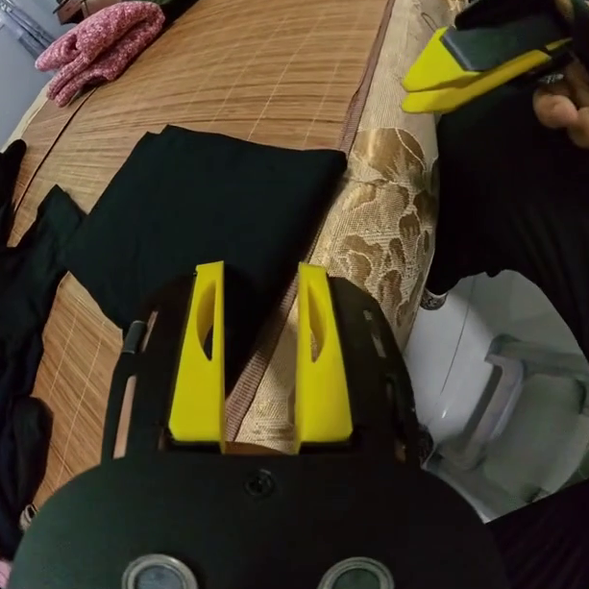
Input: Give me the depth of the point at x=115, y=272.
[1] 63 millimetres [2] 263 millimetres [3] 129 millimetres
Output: 2
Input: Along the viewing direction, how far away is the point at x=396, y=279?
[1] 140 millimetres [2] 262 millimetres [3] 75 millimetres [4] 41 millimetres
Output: 2
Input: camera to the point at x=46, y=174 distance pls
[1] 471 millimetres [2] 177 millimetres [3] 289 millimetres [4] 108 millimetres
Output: 1
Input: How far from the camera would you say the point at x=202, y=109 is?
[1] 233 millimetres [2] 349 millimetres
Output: 2
